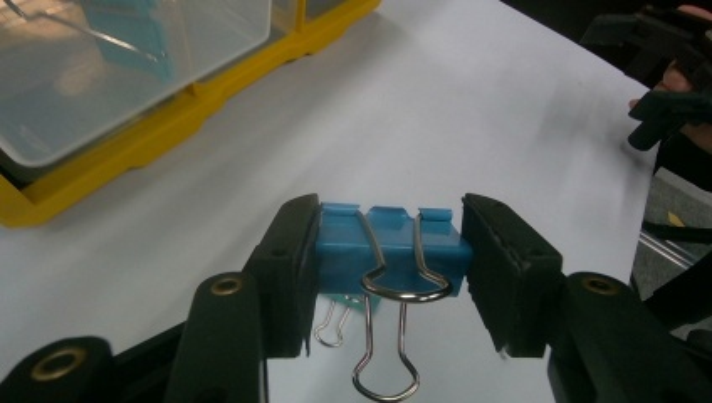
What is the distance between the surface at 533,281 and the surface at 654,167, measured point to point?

The real-world distance between the surface at 533,281 and the surface at 654,167 is approximately 469 millimetres.

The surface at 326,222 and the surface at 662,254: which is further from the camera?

Of the two, the surface at 326,222 and the surface at 662,254, the farther is the surface at 662,254.

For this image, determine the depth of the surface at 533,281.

Seen from the camera, the surface at 533,281 lies at a depth of 68 millimetres.

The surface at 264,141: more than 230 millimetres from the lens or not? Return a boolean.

True

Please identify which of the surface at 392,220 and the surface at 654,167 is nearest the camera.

Between the surface at 392,220 and the surface at 654,167, the one that comes first in depth is the surface at 392,220.

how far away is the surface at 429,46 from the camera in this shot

The distance between the camera and the surface at 429,46 comes out to 412 millimetres.

